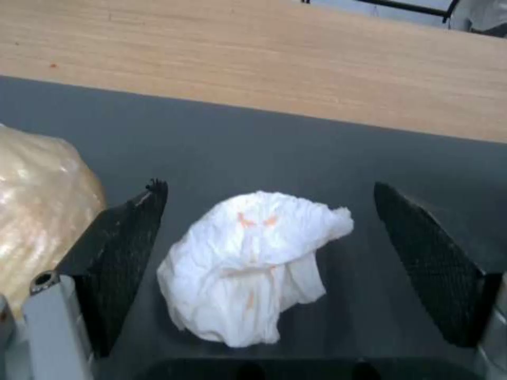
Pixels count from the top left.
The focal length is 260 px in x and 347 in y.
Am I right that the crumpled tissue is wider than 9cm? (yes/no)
no
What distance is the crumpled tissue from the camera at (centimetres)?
10.3
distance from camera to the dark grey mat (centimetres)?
19.0
